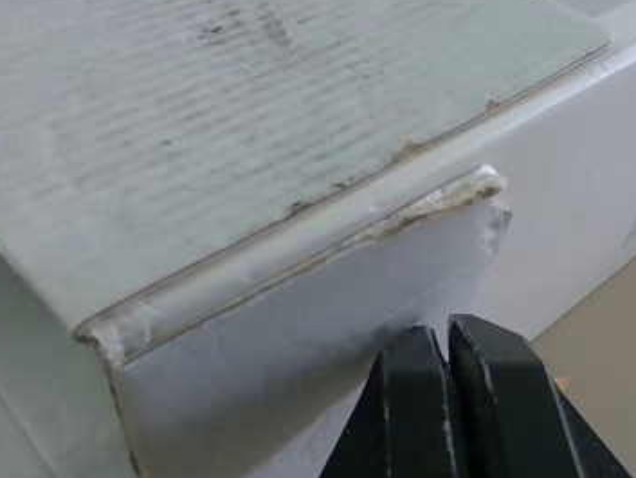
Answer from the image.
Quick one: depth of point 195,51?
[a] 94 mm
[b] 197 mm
[a] 94 mm
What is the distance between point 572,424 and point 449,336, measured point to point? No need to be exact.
28 mm
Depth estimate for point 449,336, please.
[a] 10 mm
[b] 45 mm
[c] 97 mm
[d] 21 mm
[c] 97 mm
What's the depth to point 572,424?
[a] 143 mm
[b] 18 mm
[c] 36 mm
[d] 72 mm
[d] 72 mm
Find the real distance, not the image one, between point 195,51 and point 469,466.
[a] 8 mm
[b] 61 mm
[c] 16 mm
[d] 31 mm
[b] 61 mm
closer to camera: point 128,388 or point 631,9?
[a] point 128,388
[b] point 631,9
[a] point 128,388
